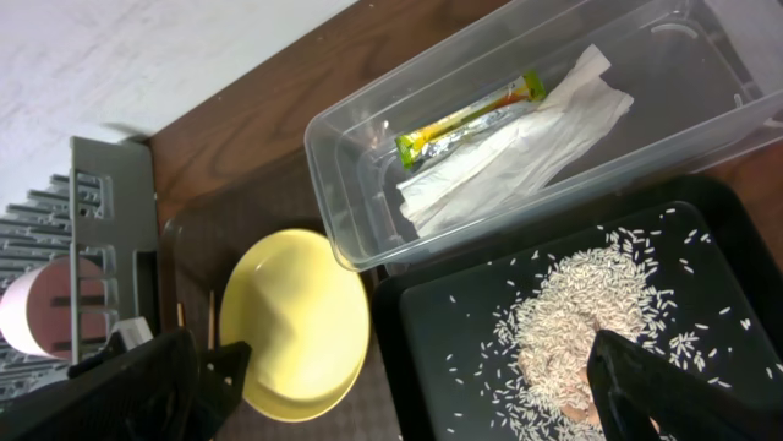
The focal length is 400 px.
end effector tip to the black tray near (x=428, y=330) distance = 273 millimeters
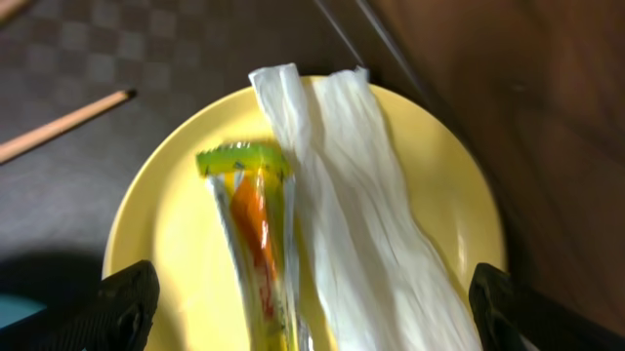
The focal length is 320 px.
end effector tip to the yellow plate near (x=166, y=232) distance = 92 millimeters
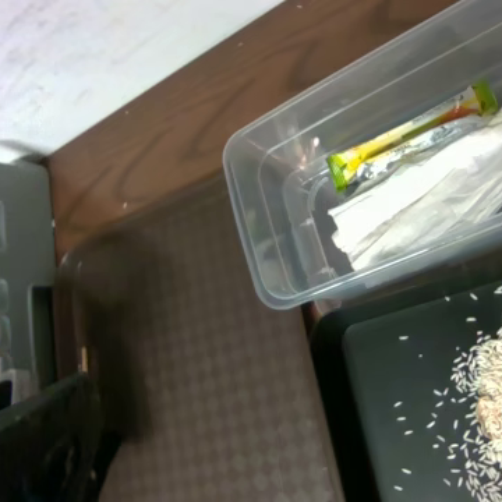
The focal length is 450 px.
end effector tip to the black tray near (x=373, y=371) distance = 271 millimeters
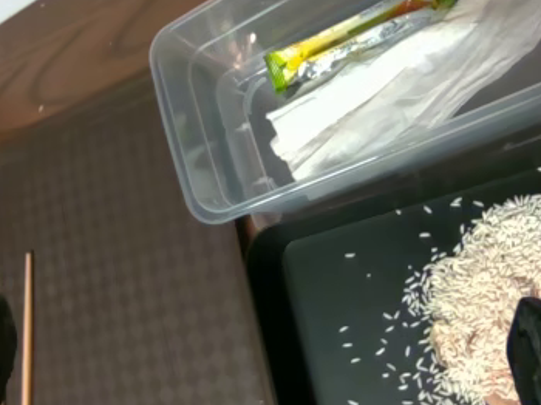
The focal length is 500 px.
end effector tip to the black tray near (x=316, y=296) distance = 271 millimeters
